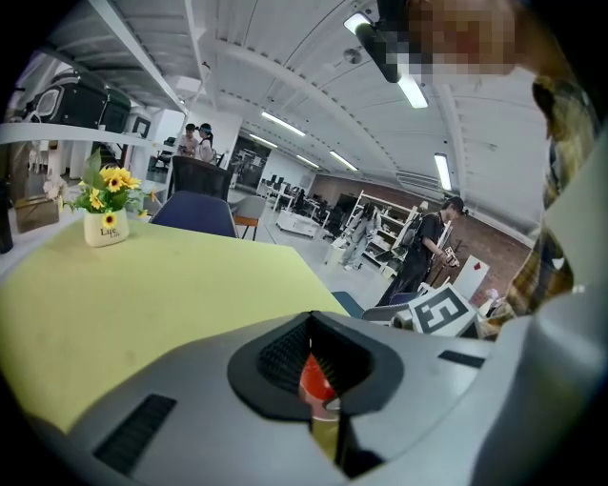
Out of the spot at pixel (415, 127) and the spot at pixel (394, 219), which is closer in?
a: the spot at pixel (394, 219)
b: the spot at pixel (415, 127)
b
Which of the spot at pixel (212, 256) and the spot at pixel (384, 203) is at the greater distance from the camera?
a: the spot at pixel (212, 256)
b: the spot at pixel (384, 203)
b
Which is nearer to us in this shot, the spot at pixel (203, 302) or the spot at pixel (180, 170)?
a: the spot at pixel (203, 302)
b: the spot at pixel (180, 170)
a
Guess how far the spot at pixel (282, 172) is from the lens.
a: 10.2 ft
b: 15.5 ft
b
